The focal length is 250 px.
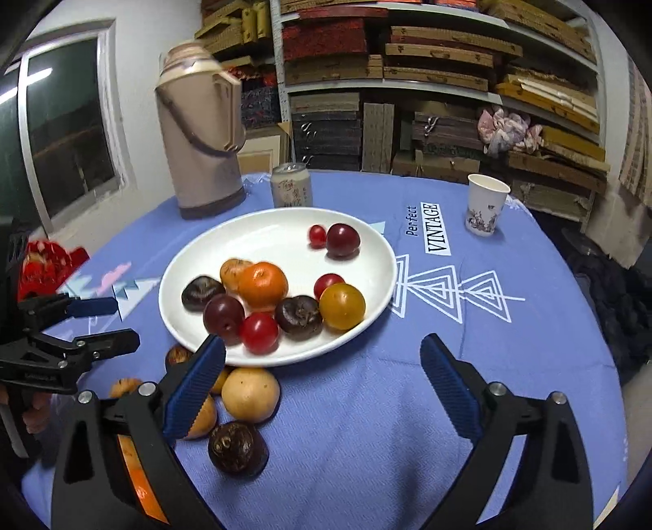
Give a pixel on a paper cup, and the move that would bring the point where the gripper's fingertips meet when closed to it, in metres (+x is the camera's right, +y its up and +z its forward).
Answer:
[485, 210], offset (0.243, 0.123, 0.181)

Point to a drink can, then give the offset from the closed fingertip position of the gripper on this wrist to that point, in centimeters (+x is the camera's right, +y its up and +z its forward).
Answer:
[290,184], offset (-4.8, 16.0, 22.7)

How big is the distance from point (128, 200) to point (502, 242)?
5.245 feet

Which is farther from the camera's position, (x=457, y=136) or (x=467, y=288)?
(x=457, y=136)

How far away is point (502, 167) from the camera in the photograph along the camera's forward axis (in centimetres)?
95.5

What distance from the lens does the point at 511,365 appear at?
0.164 m

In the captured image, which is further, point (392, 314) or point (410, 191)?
point (410, 191)

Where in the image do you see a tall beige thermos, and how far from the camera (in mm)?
(203, 138), 373 mm

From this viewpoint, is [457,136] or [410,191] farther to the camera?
[457,136]

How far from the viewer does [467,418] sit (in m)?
0.062

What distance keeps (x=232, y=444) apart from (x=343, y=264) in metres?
0.221

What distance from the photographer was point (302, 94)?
1.138 meters

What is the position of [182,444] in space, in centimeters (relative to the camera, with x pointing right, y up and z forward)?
(-10.7, -13.6, 13.4)

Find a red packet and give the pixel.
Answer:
(48, 264)

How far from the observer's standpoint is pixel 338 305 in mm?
191

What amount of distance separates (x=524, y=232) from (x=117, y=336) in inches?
21.93

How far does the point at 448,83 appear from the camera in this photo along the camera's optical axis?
83.2cm

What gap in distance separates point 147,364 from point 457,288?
34.1 cm

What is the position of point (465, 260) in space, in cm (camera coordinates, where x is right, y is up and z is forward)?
(18.8, 1.0, 29.1)

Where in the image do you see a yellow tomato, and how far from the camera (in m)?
(342, 305), 0.190 m

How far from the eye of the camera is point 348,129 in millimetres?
1186

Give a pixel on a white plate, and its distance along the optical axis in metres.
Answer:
(203, 264), 0.297 metres

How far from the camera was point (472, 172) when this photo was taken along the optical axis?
1.045 meters
